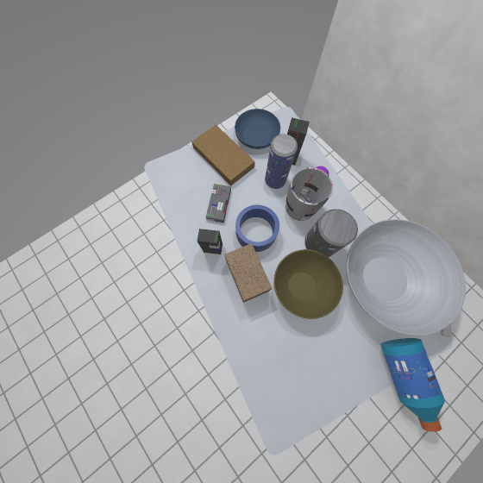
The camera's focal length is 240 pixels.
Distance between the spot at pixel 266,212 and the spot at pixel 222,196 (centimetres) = 12
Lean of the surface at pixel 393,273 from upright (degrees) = 90
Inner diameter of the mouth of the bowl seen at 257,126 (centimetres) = 11
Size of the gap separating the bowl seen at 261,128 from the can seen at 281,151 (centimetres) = 5
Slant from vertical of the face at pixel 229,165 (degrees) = 90
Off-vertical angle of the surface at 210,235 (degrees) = 90
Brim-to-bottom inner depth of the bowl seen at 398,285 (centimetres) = 7
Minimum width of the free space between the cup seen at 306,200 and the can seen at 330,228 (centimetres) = 2
